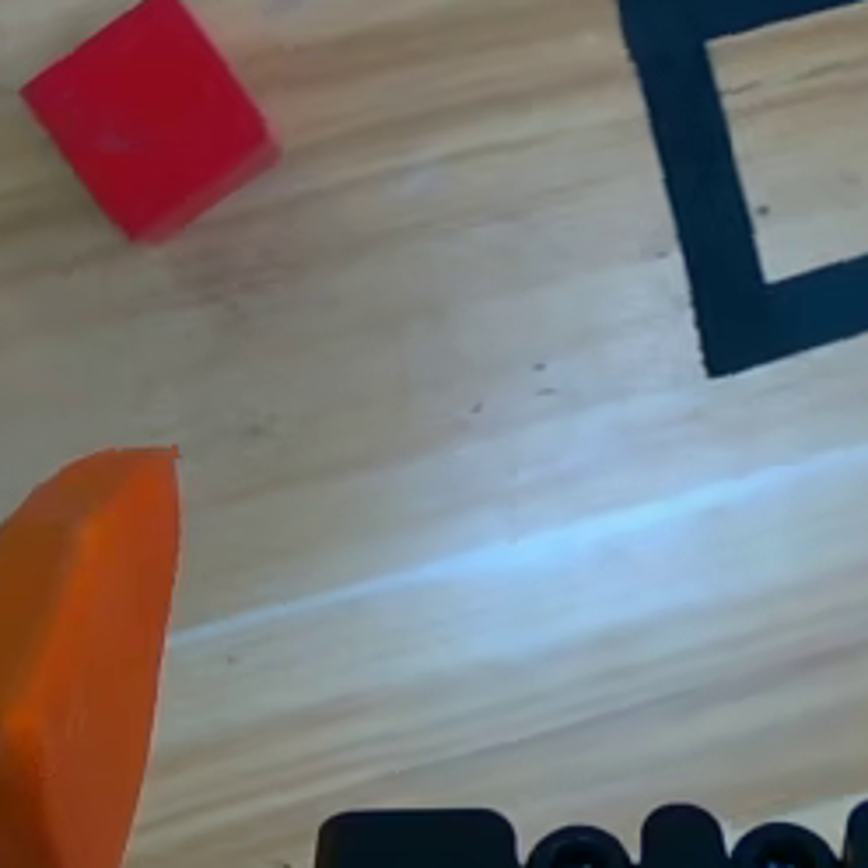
From the lens, the red cube @ x=145, y=106 is about 11.5 inches away.
The width across the red cube @ x=145, y=106 works out to 1.5 inches.
